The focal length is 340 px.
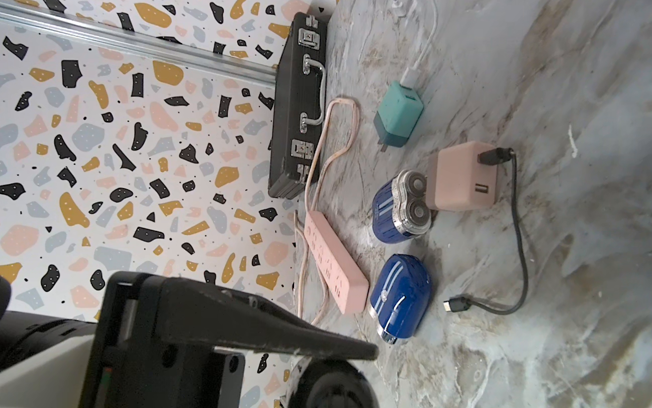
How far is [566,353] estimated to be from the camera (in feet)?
0.543

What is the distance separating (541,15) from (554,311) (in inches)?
6.54

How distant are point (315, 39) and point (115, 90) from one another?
1.511 ft

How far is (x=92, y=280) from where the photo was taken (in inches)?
27.61

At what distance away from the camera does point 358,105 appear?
0.484 m

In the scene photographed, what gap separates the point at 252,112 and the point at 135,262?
42.0 centimetres

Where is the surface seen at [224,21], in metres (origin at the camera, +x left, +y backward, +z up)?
(0.209, -0.754, 0.350)

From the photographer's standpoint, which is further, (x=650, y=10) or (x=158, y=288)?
(x=650, y=10)

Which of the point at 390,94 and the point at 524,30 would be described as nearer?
the point at 524,30

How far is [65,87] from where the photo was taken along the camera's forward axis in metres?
0.753

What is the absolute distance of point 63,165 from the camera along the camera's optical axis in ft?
2.385

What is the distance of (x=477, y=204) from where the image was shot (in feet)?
0.730

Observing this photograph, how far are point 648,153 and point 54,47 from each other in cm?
97.3

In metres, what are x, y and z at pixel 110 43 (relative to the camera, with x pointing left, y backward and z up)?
(0.459, -0.778, 0.315)

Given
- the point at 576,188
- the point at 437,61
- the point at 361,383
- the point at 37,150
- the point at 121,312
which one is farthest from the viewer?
the point at 37,150

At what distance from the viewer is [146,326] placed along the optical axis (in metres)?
0.119

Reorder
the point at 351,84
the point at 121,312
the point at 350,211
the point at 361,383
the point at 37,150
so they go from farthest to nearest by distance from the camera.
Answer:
1. the point at 37,150
2. the point at 351,84
3. the point at 350,211
4. the point at 121,312
5. the point at 361,383

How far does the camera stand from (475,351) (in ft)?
0.736

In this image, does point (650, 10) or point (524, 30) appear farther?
point (524, 30)

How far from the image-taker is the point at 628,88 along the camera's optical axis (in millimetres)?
160

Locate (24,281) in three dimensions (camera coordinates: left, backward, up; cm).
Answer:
(58.7, -66.9, -14.4)

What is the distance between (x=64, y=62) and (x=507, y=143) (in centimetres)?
88.6

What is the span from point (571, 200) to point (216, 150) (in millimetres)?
768
